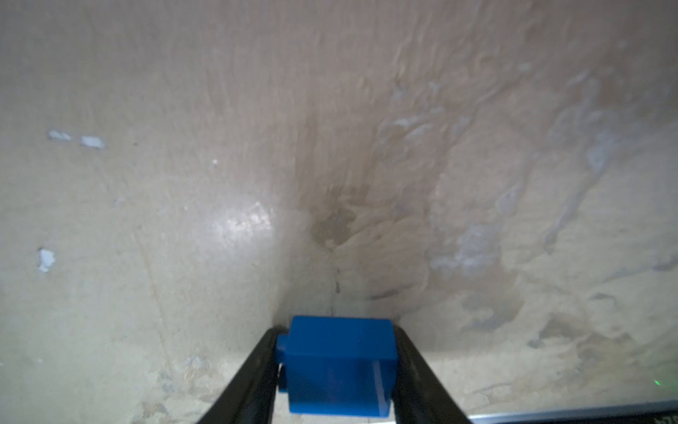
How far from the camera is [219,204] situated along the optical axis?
77 mm

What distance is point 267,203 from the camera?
7.7cm

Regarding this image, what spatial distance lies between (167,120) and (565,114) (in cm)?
11.0

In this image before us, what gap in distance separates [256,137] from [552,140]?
0.084 m

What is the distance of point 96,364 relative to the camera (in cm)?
10.9

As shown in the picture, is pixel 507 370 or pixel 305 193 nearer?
pixel 305 193

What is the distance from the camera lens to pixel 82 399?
0.390 feet

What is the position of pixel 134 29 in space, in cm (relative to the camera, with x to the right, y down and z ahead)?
(-5.1, -4.2, 6.0)

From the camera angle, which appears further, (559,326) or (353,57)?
(559,326)

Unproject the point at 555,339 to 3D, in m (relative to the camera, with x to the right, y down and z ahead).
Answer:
(0.087, 0.049, 0.094)

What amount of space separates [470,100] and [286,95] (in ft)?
0.162

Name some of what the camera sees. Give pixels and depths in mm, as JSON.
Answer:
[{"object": "blue brick", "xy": [341, 363], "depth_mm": 83}]

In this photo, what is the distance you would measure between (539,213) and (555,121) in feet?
0.086

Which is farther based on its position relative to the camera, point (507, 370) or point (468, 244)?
point (507, 370)

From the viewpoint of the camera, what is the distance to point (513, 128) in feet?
0.217

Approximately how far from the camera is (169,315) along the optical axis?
0.096m

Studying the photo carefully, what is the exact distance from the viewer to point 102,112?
0.223 ft

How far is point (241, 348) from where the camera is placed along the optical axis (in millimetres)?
101
